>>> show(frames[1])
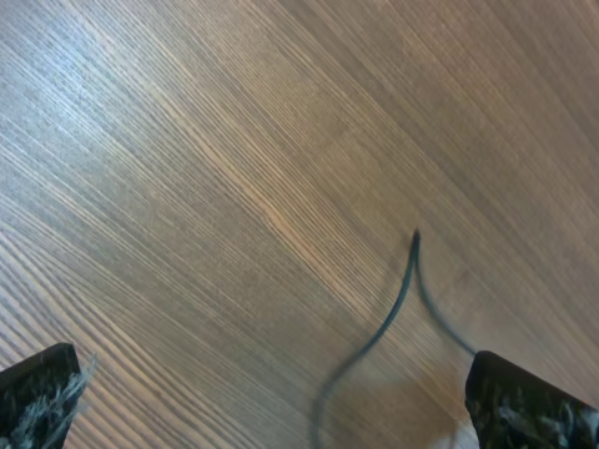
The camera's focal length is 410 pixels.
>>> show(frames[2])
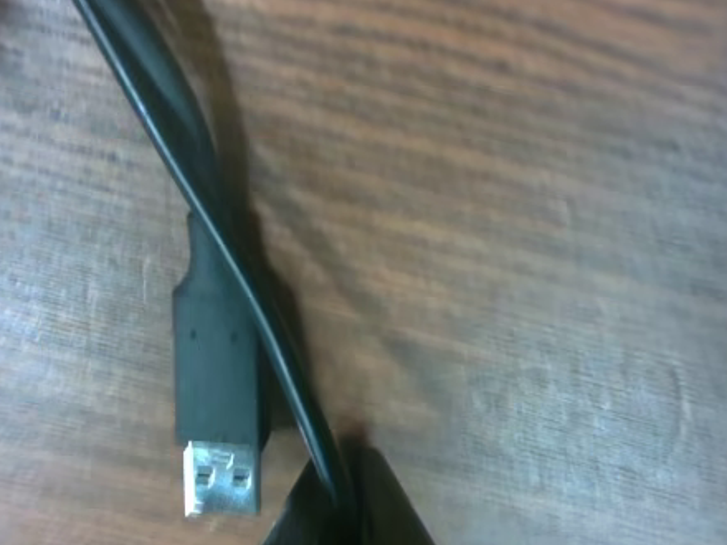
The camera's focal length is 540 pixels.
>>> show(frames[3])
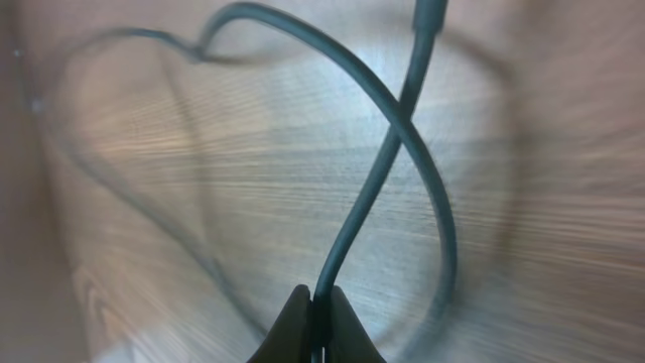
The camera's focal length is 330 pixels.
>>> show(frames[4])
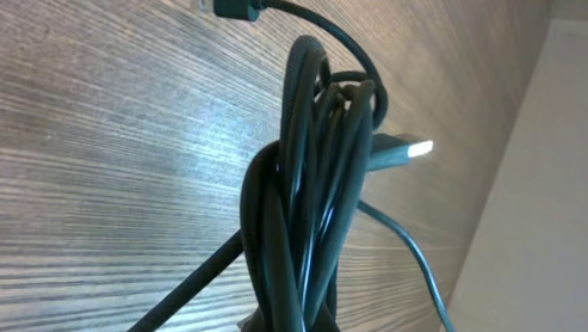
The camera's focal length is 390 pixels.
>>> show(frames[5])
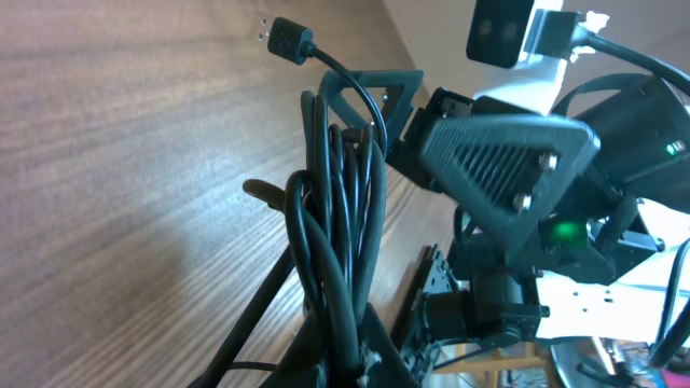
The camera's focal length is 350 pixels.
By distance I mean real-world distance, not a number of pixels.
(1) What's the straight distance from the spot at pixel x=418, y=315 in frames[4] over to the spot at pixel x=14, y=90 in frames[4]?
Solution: 68.9 cm
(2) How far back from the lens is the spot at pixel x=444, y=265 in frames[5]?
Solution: 58.6 cm
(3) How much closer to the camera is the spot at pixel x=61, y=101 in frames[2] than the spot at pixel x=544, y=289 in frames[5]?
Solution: 30.9 cm
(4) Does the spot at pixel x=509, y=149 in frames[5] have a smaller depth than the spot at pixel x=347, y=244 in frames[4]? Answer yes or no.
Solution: yes
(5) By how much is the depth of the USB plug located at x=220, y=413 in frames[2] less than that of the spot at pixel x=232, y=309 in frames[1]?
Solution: 20.7 cm
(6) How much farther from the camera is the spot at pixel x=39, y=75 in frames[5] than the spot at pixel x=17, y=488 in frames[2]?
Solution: 12.5 cm
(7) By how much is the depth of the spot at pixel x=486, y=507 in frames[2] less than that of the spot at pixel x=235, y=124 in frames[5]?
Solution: 24.7 cm
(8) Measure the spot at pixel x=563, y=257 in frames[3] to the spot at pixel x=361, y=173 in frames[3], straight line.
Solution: 6.4 cm
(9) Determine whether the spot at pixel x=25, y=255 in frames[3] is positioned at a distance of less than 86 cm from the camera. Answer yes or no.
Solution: yes
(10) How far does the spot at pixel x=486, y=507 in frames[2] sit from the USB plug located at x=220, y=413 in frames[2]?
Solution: 5.5 cm
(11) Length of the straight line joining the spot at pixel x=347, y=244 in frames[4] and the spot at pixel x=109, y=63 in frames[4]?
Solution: 28.6 cm
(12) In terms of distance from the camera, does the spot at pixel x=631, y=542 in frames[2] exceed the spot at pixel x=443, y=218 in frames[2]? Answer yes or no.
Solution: yes
